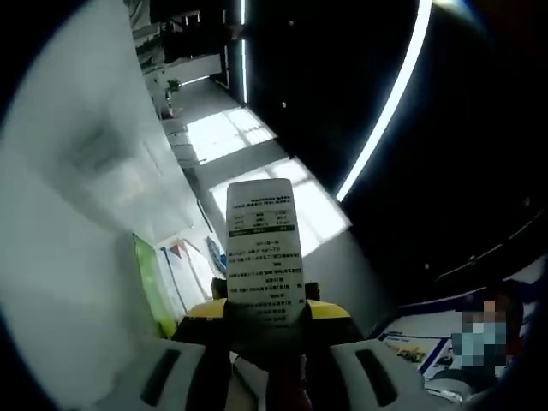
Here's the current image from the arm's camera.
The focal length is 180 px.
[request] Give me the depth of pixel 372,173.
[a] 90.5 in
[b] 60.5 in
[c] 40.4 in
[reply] a
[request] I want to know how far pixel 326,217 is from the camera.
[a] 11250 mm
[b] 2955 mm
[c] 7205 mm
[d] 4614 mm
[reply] b
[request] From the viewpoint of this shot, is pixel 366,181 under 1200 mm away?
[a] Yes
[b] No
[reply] b
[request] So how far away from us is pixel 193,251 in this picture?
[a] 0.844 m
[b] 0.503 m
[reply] b
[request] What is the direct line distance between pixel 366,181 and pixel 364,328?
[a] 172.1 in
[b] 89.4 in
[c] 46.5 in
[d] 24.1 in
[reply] b
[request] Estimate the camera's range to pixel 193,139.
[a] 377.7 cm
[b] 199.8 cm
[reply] a
